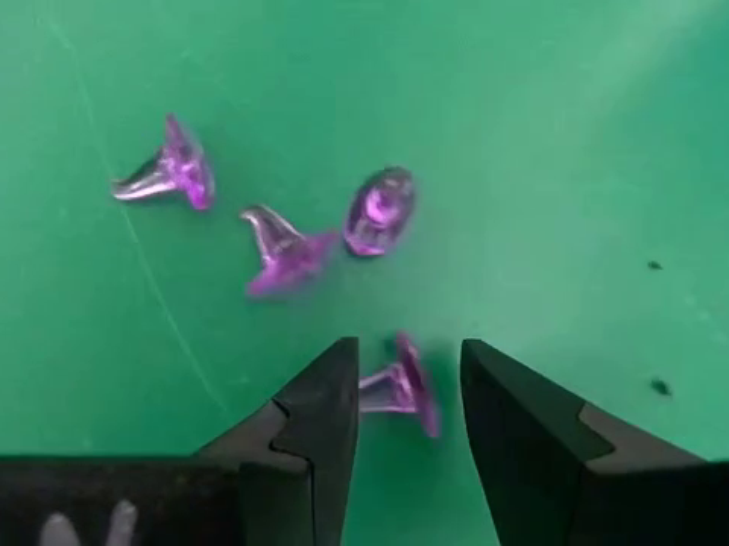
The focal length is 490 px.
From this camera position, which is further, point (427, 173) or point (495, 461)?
point (427, 173)

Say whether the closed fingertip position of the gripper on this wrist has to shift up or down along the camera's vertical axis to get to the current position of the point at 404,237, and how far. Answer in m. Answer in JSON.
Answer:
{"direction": "up", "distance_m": 0.028}

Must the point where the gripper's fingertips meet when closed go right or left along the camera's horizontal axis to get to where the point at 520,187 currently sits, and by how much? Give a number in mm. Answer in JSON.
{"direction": "right", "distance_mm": 31}

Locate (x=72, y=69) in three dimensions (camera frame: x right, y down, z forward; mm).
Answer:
(-73, -51, 122)

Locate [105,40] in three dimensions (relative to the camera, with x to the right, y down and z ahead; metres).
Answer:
(-0.066, -0.059, 0.124)

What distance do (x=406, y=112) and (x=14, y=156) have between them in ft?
0.316

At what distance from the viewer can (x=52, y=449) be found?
105 millimetres

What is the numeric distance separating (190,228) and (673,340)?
12.5 centimetres

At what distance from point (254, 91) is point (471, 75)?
0.058 metres

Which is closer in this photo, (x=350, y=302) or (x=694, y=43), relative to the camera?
(x=350, y=302)

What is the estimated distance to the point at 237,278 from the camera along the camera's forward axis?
4.59 inches

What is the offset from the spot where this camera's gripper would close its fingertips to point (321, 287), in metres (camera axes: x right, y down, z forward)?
(-0.020, -0.016, 0.009)

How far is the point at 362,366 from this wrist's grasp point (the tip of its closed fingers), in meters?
0.013

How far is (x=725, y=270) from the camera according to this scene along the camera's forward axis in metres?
0.131

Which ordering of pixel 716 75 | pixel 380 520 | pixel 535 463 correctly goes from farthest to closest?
pixel 716 75, pixel 380 520, pixel 535 463

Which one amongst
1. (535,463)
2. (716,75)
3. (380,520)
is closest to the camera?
(535,463)

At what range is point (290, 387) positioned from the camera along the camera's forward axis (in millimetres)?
79

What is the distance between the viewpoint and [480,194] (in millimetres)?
128

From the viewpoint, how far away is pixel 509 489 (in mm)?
77

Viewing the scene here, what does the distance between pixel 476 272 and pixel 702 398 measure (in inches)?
2.60

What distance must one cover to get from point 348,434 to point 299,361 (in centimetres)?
3.2

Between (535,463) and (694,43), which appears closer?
(535,463)

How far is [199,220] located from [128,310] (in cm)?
2.6

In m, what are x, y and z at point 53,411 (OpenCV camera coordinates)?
(-0.068, 0.031, 0.107)

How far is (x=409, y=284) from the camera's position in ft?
0.397

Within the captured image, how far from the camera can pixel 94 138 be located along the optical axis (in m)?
0.119

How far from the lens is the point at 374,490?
11.1 cm
